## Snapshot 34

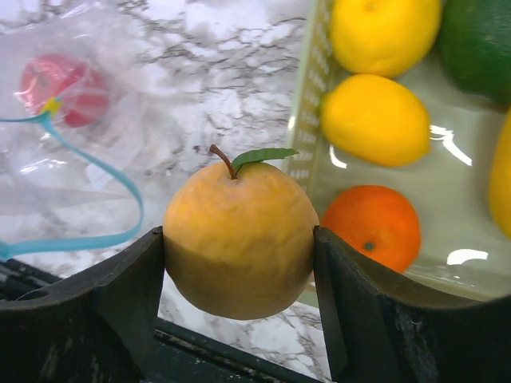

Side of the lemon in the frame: right.
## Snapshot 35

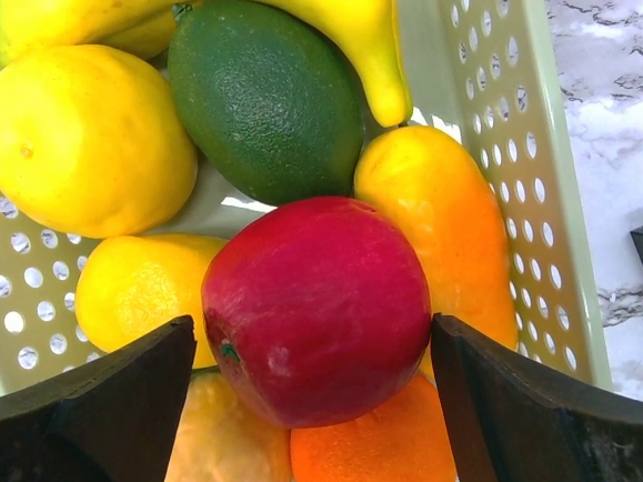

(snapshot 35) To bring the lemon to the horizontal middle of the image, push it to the right.
